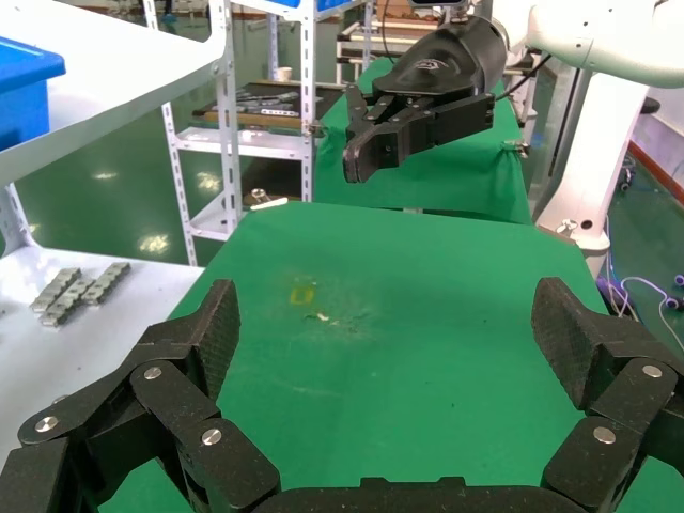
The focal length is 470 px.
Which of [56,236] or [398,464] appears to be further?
[56,236]

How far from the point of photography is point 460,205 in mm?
1395

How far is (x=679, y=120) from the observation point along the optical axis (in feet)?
10.032

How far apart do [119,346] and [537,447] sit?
614 millimetres

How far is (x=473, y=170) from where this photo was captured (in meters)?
1.338

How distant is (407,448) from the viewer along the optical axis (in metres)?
0.464

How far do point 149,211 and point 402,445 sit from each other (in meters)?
2.407

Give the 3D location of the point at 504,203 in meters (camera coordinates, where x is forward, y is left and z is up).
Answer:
(1.325, -0.467, 0.151)

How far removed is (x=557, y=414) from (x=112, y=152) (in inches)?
131.70

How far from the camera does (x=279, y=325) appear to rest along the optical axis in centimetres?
61.2

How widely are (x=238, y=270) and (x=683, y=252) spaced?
2.684 meters

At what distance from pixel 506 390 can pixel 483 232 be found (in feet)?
1.213

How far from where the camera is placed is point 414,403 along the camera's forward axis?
51.3cm

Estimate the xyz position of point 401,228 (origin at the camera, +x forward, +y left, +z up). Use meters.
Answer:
(0.837, -0.107, 0.051)

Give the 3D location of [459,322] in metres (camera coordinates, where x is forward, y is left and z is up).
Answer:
(0.632, -0.160, -0.090)

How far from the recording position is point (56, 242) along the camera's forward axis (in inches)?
89.58

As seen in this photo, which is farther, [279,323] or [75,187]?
[75,187]

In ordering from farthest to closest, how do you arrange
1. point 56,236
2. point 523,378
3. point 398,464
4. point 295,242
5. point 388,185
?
point 56,236 > point 388,185 > point 295,242 > point 523,378 > point 398,464

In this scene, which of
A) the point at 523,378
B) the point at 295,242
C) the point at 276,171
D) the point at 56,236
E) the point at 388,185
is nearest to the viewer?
the point at 523,378

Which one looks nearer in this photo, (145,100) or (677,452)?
(677,452)

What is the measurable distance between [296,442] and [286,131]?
145.8 cm

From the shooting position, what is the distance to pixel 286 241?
2.583ft

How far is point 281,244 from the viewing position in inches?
30.64
